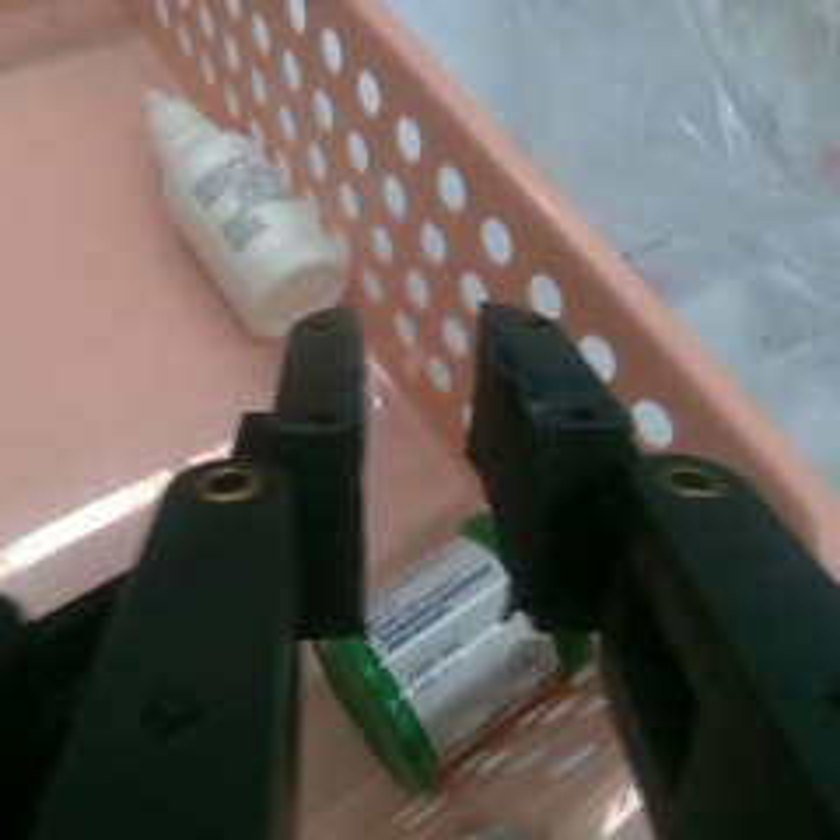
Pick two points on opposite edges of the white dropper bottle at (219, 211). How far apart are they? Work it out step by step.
Physical size ≈ 3.1 cm
Endpoints: (183, 237), (281, 170)
Size in the image = sqrt((281 - 183)^2 + (237 - 170)^2) = 119 px
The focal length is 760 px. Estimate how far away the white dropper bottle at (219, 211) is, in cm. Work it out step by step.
Depth = focal length * physical size / size in the image = 760 * 3.1 / 119 = 19.8 cm
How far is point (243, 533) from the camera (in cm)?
7.0
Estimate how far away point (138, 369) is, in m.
0.197
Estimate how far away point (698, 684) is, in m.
0.062
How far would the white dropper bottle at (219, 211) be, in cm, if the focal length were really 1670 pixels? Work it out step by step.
Depth = focal length * physical size / size in the image = 1670 * 3.1 / 119 = 43.5 cm
